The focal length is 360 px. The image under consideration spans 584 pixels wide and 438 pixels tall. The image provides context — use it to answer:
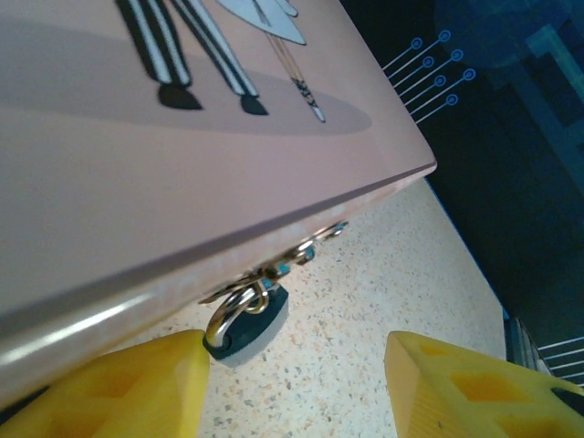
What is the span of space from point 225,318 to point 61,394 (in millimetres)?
36

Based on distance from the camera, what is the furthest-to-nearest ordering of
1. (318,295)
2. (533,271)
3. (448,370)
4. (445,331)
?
(533,271)
(445,331)
(318,295)
(448,370)

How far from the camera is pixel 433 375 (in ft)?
0.217

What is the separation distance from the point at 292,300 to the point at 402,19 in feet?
1.926

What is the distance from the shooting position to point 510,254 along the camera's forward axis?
57.9 cm

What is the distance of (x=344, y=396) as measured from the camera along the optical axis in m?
0.172

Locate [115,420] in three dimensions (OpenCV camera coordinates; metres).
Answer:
(-0.027, 0.031, 0.054)

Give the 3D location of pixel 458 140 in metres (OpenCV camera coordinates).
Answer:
(0.276, -0.130, 0.585)

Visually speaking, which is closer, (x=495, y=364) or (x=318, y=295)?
(x=495, y=364)

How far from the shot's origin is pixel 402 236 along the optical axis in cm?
34.9

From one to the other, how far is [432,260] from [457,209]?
26.1 cm

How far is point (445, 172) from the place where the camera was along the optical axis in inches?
23.79

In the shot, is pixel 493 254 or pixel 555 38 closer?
pixel 555 38

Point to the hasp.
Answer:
(310,248)

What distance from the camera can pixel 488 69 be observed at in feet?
1.787

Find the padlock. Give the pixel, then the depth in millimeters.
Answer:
(245, 318), 93 millimeters

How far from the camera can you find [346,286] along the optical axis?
0.222 m

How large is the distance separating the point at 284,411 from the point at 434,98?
1.906 ft

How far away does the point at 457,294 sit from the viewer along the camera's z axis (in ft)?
1.309
